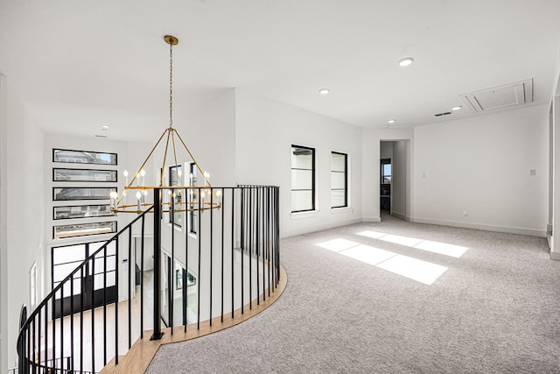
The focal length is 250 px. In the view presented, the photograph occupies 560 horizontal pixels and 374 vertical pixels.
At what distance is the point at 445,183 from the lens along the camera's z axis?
6.35 metres

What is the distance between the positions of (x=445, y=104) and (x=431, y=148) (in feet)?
6.02

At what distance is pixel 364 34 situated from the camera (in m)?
2.67

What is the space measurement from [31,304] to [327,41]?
7.62 meters

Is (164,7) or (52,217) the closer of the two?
(164,7)

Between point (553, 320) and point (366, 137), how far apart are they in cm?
544

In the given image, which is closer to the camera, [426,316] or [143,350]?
[143,350]

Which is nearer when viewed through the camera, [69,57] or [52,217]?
[69,57]

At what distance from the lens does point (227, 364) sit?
165cm

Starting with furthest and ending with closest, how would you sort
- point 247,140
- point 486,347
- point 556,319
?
point 247,140
point 556,319
point 486,347

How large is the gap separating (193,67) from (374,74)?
255 centimetres

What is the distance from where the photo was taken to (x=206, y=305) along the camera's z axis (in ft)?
16.7

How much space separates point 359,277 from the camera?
2.99 meters

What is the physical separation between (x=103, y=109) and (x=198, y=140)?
6.70 ft

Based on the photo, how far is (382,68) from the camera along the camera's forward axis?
136 inches

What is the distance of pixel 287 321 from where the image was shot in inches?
82.5

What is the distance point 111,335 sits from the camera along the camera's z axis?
737cm

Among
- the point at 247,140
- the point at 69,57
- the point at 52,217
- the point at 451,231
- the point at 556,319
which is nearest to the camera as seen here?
the point at 556,319

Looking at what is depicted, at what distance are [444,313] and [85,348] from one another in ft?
29.1

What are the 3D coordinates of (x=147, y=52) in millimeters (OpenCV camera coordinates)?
(-1594, -1610, 3039)

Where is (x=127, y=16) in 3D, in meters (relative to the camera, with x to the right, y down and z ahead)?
(-1.43, -1.60, 2.37)

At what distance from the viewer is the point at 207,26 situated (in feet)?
8.36

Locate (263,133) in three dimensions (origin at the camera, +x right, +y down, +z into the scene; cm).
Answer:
(-29, -96, 454)
